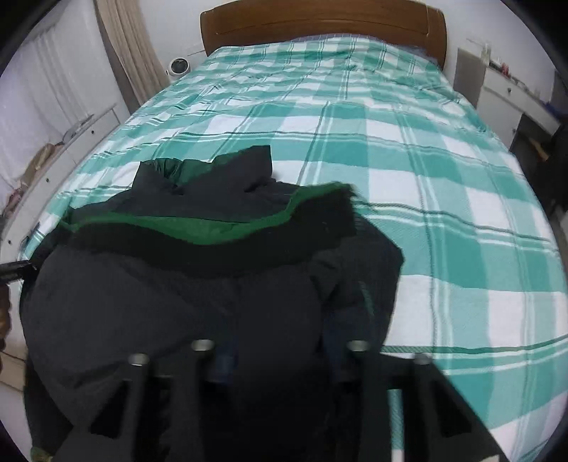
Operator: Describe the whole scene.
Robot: A bedroom is seen from the foot of a bed with a green and white checked cover and a wooden headboard. A dark garment with a green band lies bunched up on the bed, with the gripper's dark fingers in front of it. Pale furniture stands on both sides of the bed.
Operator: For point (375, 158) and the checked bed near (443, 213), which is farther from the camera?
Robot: Point (375, 158)
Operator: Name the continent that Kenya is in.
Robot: Africa
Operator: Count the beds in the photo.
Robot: There is one bed.
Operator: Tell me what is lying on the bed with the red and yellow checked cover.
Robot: The cover is green and white; a dark garment lies on it.
